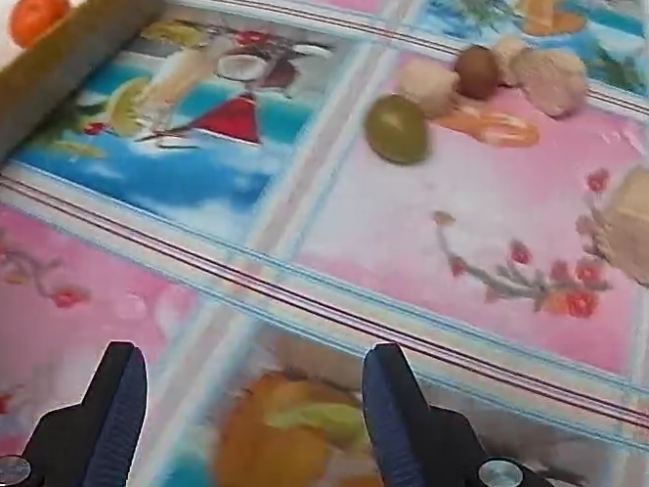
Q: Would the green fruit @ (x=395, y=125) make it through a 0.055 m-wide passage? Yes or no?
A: Yes.
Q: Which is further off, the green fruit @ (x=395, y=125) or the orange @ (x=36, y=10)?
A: The orange.
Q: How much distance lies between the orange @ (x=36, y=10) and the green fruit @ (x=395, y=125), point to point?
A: 186 mm.
